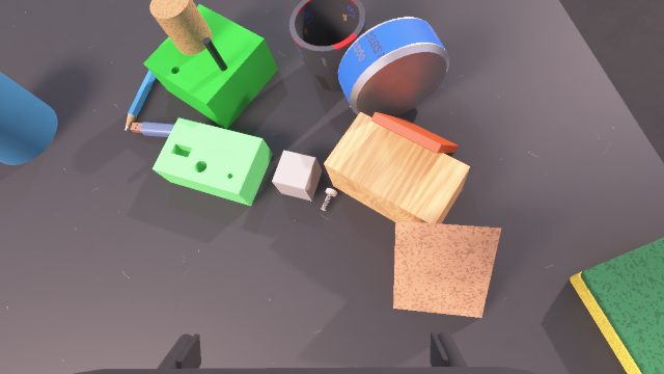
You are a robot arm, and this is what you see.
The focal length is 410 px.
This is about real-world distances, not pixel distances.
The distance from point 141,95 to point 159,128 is 0.050 m.
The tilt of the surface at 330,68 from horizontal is 86°.
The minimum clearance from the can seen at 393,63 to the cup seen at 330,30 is 0.007 m.
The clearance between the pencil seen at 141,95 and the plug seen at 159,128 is 0.005 m.
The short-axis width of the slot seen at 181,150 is 0.009 m.
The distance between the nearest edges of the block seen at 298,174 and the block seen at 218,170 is 0.021 m.
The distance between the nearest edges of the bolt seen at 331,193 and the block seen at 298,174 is 0.010 m.
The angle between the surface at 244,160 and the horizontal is 0°.
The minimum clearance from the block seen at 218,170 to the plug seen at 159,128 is 0.011 m.
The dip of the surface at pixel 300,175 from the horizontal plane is 0°.
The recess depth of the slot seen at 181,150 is 0.012 m.
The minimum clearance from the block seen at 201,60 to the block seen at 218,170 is 0.012 m.
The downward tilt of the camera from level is 67°.
